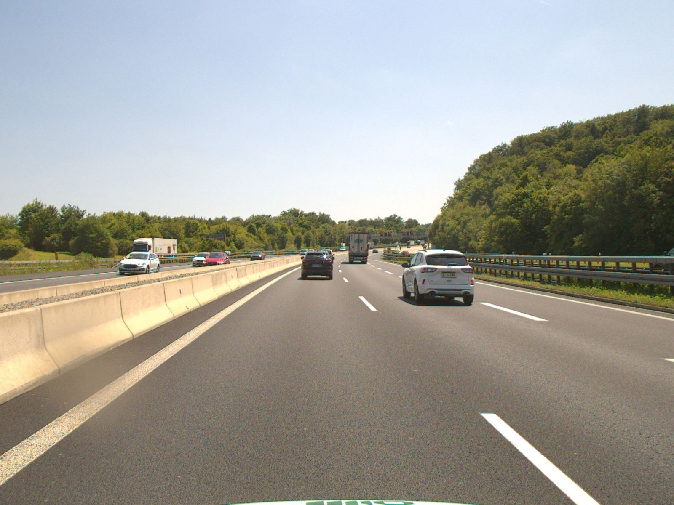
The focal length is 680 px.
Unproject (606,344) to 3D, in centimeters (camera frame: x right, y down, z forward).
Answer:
(472, 155, 1202)

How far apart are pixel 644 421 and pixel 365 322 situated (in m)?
8.96

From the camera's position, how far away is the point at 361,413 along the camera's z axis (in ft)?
21.5

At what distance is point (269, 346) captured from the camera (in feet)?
35.9

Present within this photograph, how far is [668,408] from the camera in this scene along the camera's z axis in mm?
7040

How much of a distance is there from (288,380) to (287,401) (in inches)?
45.3

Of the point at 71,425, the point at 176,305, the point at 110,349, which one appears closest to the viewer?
the point at 71,425

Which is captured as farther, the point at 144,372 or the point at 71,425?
the point at 144,372

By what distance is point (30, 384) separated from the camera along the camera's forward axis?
733cm

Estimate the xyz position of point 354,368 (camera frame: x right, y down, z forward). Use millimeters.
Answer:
(230, 1488, 9154)

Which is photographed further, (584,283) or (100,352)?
(584,283)

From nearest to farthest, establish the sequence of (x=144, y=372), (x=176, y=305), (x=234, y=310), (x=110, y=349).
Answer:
(x=144, y=372) → (x=110, y=349) → (x=176, y=305) → (x=234, y=310)

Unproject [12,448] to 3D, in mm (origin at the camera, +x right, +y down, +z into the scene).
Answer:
(-2506, 1449, 5217)

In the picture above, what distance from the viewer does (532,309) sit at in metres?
19.6

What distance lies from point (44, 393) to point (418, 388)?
4.10m

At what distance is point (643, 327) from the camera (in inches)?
594

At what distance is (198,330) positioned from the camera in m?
13.1

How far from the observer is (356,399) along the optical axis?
7111 mm

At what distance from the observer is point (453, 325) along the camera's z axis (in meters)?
14.9

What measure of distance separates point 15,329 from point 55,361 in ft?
3.25

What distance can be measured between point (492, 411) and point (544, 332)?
748 centimetres

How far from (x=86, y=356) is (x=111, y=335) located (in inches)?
54.2
